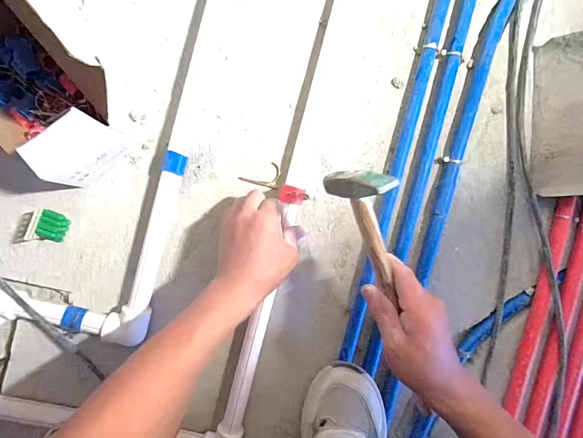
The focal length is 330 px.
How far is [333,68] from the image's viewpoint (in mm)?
456

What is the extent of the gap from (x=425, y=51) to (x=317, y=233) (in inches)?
11.62

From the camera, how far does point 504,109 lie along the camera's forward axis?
48.4 centimetres

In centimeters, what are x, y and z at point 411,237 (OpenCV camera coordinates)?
(17.1, 2.6, 46.9)

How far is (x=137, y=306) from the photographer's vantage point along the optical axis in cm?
41.8

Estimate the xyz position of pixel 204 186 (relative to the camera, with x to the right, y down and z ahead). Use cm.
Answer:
(-12.0, -4.5, 45.5)

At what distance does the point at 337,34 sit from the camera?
1.492 feet

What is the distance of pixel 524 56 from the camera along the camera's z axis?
48.1 centimetres

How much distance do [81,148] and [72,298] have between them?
0.211 m

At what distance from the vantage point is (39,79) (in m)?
0.392

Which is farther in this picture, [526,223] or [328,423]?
[526,223]

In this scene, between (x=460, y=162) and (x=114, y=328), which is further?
(x=460, y=162)

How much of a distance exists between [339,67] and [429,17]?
0.482 ft

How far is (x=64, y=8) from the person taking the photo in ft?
1.398

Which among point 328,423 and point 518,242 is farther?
point 518,242

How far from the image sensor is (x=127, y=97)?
1.424 ft

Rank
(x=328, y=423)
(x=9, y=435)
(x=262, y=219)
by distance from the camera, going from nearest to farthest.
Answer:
(x=262, y=219) < (x=328, y=423) < (x=9, y=435)

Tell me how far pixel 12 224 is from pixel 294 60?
0.432 metres

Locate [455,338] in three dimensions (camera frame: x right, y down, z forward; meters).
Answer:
(0.249, 0.180, 0.502)

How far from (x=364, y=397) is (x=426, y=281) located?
178 millimetres

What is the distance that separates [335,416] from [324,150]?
1.131ft

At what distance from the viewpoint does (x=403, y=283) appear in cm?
33.7

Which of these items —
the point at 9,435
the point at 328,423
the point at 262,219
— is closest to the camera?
the point at 262,219
